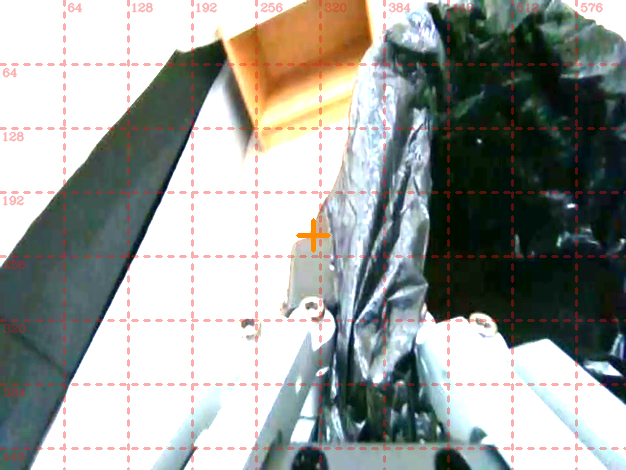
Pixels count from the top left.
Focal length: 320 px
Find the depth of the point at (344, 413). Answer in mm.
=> 95
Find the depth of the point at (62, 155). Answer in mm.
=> 400
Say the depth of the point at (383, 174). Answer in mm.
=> 105
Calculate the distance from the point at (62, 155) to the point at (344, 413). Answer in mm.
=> 460
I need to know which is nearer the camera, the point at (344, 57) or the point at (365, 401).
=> point at (365, 401)
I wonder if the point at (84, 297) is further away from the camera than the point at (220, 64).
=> No.
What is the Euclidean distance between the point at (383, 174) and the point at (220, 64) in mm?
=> 1046
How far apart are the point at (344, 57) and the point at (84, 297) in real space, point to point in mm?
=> 912
